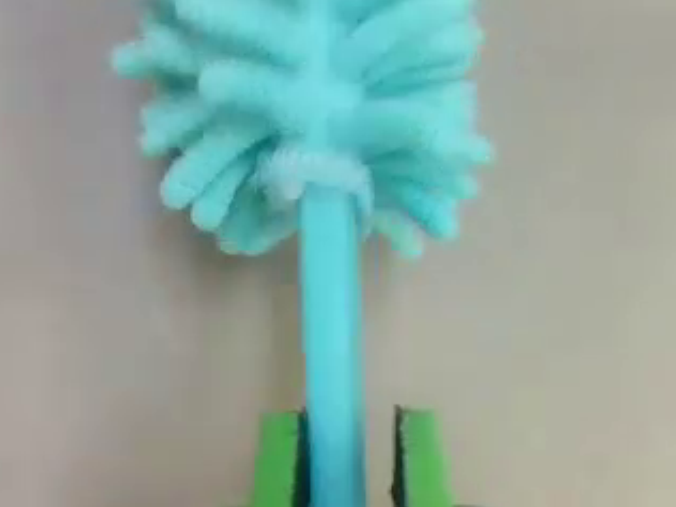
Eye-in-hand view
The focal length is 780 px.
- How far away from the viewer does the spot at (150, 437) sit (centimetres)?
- about 23 cm
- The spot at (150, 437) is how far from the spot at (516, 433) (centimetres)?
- about 12 cm
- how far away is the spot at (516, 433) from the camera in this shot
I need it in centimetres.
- about 25 cm
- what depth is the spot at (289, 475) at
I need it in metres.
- about 0.13 m
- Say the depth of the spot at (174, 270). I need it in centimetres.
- about 23 cm
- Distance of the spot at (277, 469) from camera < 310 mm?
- yep
